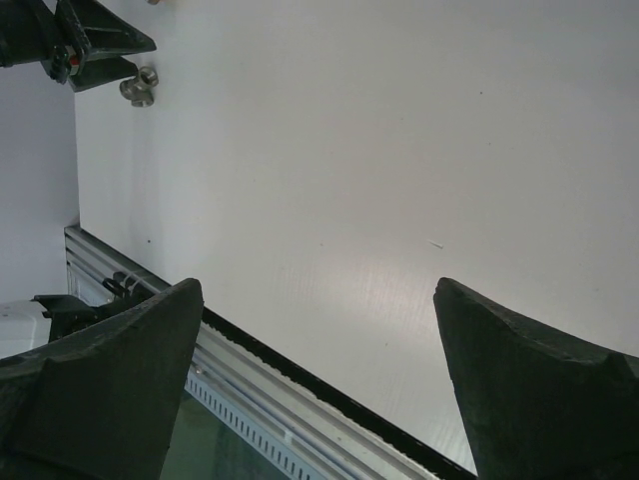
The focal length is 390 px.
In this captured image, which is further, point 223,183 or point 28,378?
point 223,183

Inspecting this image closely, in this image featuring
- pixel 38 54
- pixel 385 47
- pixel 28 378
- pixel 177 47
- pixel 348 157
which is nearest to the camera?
pixel 28 378

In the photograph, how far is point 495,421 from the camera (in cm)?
9.8

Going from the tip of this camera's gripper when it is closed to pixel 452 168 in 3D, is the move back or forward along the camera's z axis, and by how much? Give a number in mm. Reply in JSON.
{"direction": "forward", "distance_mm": 141}

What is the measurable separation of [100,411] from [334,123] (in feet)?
1.003

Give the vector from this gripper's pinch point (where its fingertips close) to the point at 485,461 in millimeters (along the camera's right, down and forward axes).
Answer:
(46, 43, -45)

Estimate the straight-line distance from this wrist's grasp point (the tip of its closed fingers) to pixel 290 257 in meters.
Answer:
0.258

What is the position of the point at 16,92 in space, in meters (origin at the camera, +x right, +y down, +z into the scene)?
(-0.496, -0.239, 0.626)

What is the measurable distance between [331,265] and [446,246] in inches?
4.51

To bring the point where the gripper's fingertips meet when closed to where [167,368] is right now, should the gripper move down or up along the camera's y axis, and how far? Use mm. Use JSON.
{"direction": "down", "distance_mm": 21}

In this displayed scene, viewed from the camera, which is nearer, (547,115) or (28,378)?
(28,378)

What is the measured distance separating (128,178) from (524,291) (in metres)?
0.545

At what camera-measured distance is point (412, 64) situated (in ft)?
0.970

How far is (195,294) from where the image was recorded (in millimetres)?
140

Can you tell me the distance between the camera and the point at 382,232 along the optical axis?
13.21 inches

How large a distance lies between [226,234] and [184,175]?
0.102 meters

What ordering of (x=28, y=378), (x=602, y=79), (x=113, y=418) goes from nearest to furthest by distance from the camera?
(x=28, y=378) < (x=113, y=418) < (x=602, y=79)

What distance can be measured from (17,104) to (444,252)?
2.351ft

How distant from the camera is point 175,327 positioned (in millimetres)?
120

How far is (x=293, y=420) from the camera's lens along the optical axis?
445 millimetres

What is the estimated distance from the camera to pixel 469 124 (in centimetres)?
27.8

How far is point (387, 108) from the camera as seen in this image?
12.34 inches

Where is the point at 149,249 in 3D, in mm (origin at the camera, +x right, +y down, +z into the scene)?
(-257, 14, 575)

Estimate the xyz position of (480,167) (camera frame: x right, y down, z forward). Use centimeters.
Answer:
(11.3, -5.2, 27.9)

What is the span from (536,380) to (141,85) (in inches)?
21.21

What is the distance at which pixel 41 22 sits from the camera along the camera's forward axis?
0.374 m

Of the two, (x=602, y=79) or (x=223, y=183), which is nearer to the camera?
(x=602, y=79)
